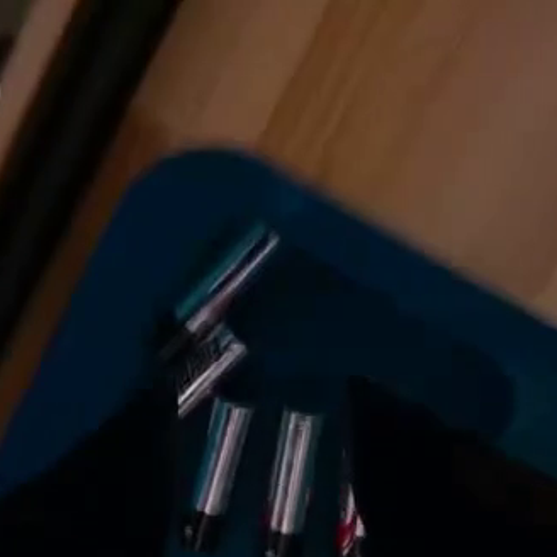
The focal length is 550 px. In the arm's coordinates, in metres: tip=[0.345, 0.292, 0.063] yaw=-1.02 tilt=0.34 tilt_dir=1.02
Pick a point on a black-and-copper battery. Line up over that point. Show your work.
Black-and-copper battery: pixel (231, 416)
Spot straight below the gripper: (275, 359)
Offset right in the picture ≈ -0.012 m
Offset up in the picture ≈ -0.016 m
Picture right, in the arm's axes = (cos(yaw), sin(yaw)) = (cos(-1.02), sin(-1.02)) = (0.523, -0.852)
Picture up, in the arm's axes = (-sin(yaw), cos(yaw)) = (0.852, 0.523)
Move = offset right × picture right + offset up × picture up = -0.012 × (0.523, -0.852) + (-0.016) × (0.852, 0.523) = (-0.020, 0.002) m
Target = tip + move = (0.345, 0.292) + (-0.020, 0.002) = (0.325, 0.294) m
Distance to move = √((-0.020)² + 0.002²) = 0.02010 m
Lined up to begin with (within 0.02 m)? 0.02010 ≥ 0.02, so no
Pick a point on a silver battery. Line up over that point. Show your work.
Silver battery: pixel (219, 352)
Spot straight below the gripper: (275, 359)
Offset right in the picture ≈ -0.016 m
Offset up in the picture ≈ 0.003 m
Picture right, in the arm's axes = (cos(yaw), sin(yaw)) = (cos(-1.02), sin(-1.02)) = (0.523, -0.852)
Picture up, in the arm's axes = (-sin(yaw), cos(yaw)) = (0.852, 0.523)
Move = offset right × picture right + offset up × picture up = -0.016 × (0.523, -0.852) + 0.003 × (0.852, 0.523) = (-0.006, 0.015) m
Target = tip + move = (0.345, 0.292) + (-0.006, 0.015) = (0.339, 0.307) m
Distance to move = √((-0.006)² + 0.015²) = 0.016 m
Lined up to begin with (within 0.02 m)? 0.016 < 0.02, so yes
